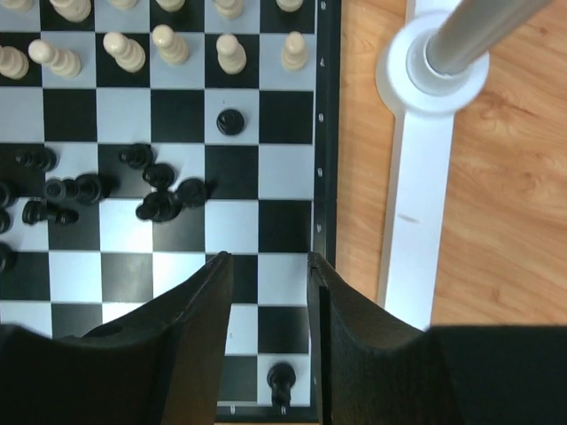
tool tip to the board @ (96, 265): 5 in.
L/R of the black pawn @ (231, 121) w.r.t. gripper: Left.
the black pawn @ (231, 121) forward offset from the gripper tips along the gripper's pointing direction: 4 in.
